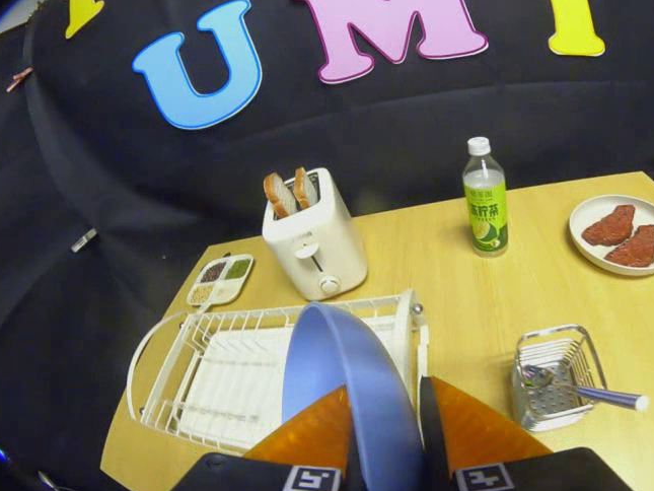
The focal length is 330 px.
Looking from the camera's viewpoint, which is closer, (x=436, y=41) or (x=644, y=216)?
(x=644, y=216)

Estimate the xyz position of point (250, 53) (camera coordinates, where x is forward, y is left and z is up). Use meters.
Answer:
(0.556, 0.180, 0.438)

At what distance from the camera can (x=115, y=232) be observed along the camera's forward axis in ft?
2.96

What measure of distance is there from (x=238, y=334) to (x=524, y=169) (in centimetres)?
71.6

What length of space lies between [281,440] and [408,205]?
0.71 meters

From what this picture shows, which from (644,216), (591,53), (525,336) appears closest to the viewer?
(525,336)

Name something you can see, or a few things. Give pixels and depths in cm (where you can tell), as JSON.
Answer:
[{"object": "small divided dish", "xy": [221, 281], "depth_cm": 69.1}, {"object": "blue plate", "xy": [342, 376]}, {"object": "small wire basket", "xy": [558, 376]}, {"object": "green bottle", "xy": [486, 199], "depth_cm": 41.1}, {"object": "white toaster", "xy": [315, 244], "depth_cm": 46.7}, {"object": "white dish rack", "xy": [188, 367], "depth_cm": 51.3}]

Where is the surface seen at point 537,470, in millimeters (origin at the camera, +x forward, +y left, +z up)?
(51, -47, -65)

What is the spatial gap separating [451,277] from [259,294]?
359 mm

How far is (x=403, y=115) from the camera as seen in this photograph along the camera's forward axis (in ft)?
2.00

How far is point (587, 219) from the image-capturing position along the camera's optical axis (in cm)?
43.1

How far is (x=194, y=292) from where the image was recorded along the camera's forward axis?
697 mm

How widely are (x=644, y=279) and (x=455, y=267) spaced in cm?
30.5

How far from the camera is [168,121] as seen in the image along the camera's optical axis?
0.67 metres

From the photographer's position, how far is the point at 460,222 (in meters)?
0.59

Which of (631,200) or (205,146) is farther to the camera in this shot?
(205,146)

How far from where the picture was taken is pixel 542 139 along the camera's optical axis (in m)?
0.59

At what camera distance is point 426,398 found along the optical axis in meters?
0.11
